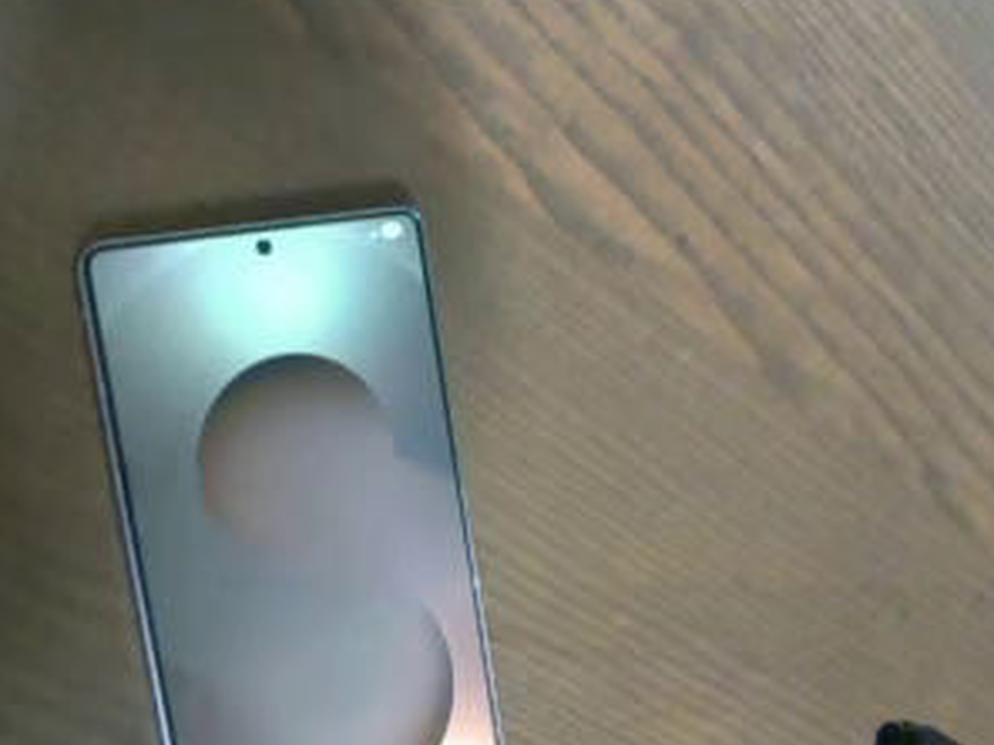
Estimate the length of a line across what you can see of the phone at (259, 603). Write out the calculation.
Actual size ~ 7.6 cm
Edge pixels: (142, 622), (474, 571)
Apparent size = sqrt((474 - 142)**2 + (622 - 571)**2) = 336 px
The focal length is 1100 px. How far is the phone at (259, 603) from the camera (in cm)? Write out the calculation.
Distance = focal length * actual size / apparent size = 1100 * 7.6 / 336 = 24.9 cm
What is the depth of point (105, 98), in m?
0.224
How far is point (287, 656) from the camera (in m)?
0.233
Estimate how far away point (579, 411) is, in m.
0.284
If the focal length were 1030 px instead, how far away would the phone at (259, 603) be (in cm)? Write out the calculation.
Distance = focal length * actual size / apparent size = 1030 * 7.6 / 336 = 23.3 cm
